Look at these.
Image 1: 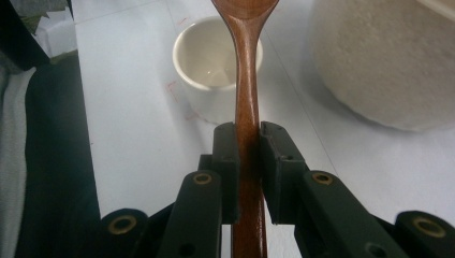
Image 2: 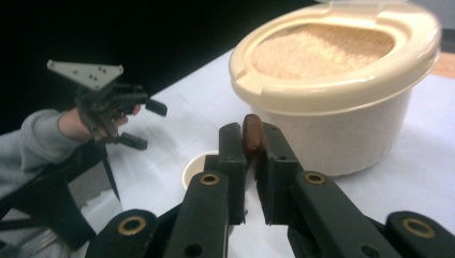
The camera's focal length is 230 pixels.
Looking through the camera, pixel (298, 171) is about 8 cm away.
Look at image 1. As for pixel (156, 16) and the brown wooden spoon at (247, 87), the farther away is pixel (156, 16).
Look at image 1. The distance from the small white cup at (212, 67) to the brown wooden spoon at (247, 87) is 13 cm.
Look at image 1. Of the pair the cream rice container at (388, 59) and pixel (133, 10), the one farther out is pixel (133, 10).
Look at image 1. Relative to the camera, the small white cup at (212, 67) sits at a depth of 22 cm.
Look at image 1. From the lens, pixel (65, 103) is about 31 cm away.
